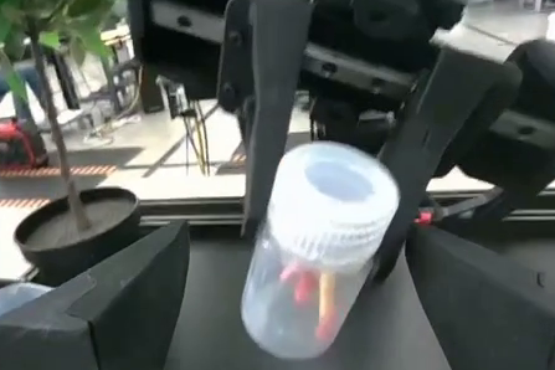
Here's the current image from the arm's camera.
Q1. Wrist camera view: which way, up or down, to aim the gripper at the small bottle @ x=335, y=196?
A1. up

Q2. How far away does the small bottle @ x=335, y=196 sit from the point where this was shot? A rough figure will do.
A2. 4 inches

